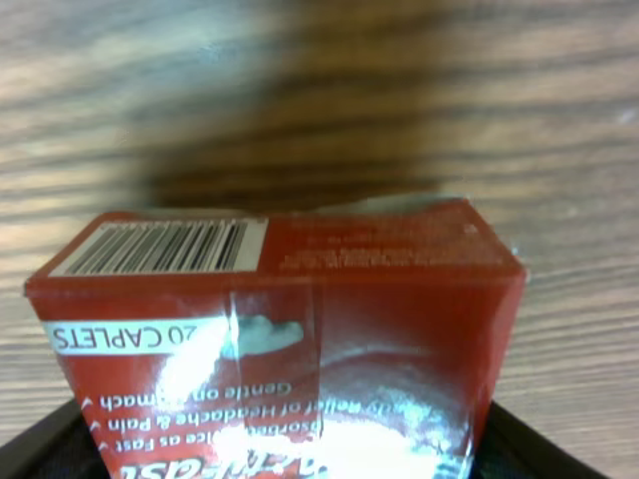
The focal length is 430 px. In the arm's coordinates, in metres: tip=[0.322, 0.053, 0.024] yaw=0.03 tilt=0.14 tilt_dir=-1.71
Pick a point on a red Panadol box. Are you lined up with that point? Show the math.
Red Panadol box: pixel (280, 343)
Spot straight below the gripper: (280, 307)
Gap right in the picture: about 0.001 m
Gap up in the picture: about 0.035 m (measured in the arm's xy plane; from this camera angle, the point appears below the landing spot)
Picture right, in the arm's axes = (cos(yaw), sin(yaw)) = (cos(0.03), sin(0.03)) = (1.000, 0.030)
Picture up, in the arm's axes = (-sin(yaw), cos(yaw)) = (-0.030, 1.000)
Move = gap right * picture right + gap up * picture up = 0.001 * (1.000, 0.030) + 0.035 * (-0.030, 1.000) = (0.000, 0.035) m
Goal = tip + move = (0.322, 0.053) + (0.000, 0.035) = (0.322, 0.088) m
Length of the move = sqrt(0.000^2 + 0.035^2) = 0.035 m
Lined up (within 0.02 m)? 0.035 >= 0.02, so no
